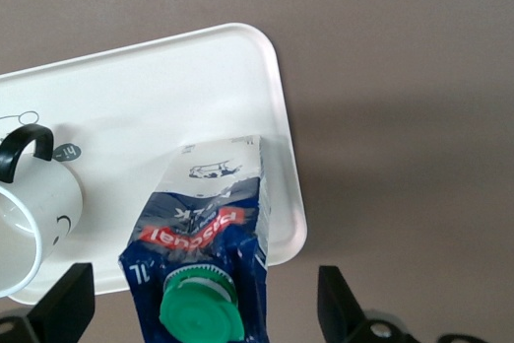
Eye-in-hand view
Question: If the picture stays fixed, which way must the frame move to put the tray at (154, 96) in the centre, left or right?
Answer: left

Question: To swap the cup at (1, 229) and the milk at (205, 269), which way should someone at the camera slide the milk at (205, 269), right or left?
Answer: left

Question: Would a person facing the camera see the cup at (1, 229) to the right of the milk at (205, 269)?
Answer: yes

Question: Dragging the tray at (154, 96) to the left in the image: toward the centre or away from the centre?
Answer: away from the centre

